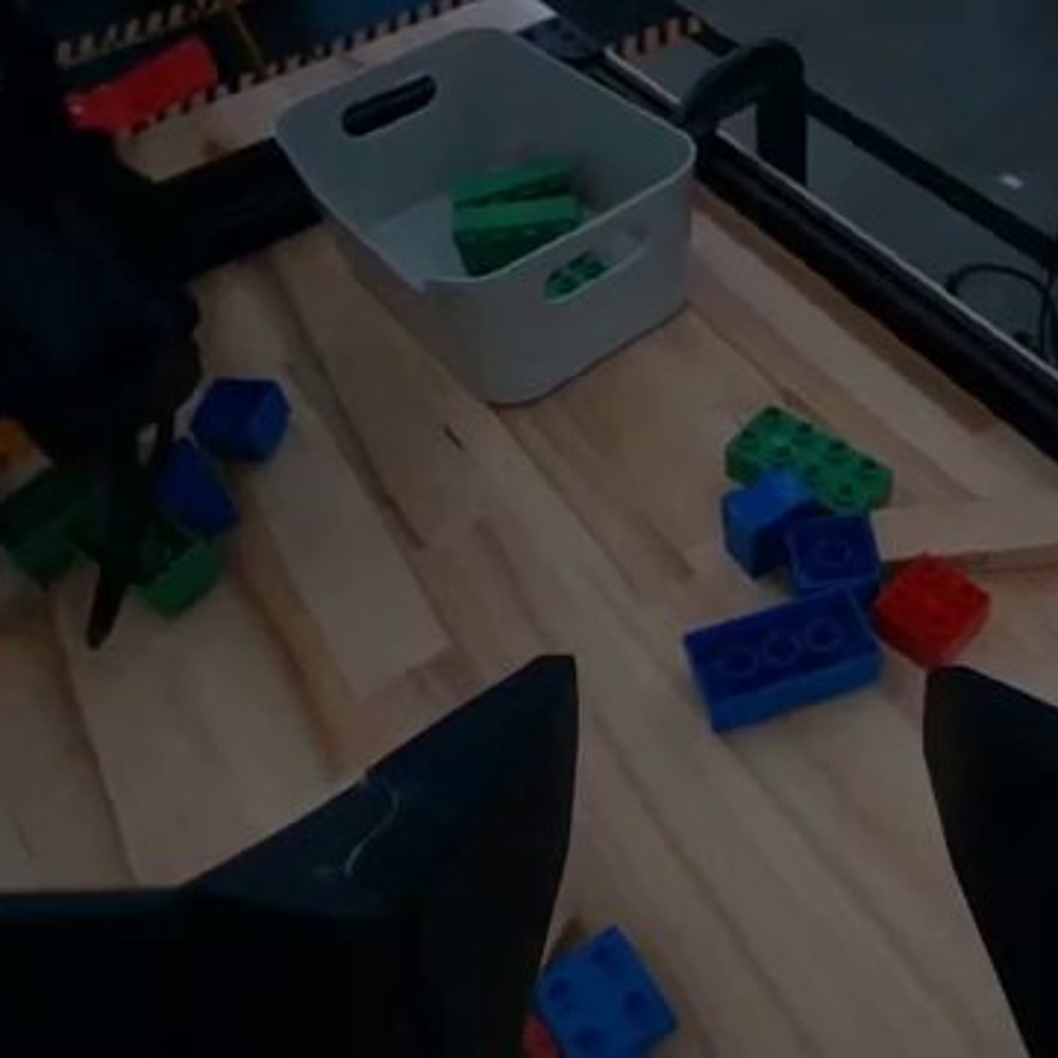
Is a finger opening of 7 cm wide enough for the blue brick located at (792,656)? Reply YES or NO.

YES

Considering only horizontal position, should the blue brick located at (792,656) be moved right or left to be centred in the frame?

left

